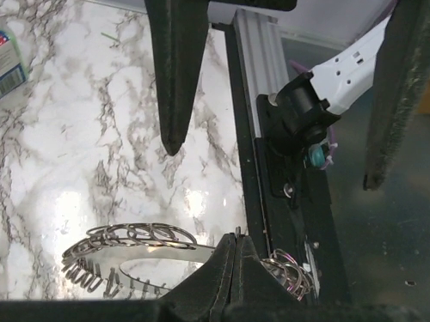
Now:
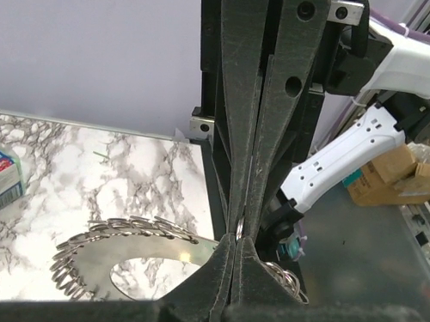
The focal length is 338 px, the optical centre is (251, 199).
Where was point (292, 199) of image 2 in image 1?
[325, 100]
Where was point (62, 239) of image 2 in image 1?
[73, 133]
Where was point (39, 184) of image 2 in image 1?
[42, 68]
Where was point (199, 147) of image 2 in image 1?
[222, 33]
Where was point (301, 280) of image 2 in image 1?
[327, 192]
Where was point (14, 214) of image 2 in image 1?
[18, 102]
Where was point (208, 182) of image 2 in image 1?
[232, 76]
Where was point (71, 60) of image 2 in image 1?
out of view
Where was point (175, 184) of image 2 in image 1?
hidden
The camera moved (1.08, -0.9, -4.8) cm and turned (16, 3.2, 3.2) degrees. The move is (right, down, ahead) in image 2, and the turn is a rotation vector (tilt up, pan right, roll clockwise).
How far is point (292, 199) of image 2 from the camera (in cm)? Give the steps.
In image 1: (325, 100)
Lens distortion: small
Without the rotation = (325, 100) rotated by (-16, -3.2, -3.2) degrees = (300, 194)
Shift in x = 300 - 292 = 8 px, too small to triangulate
Estimated depth ≈ 52.5 cm
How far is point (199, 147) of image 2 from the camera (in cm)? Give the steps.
In image 1: (222, 33)
Lens distortion: small
Without the rotation = (222, 33) rotated by (-16, -3.2, -3.2) degrees = (200, 140)
Shift in y = 140 - 147 = -7 px, too small to triangulate
Estimated depth ≈ 75.1 cm
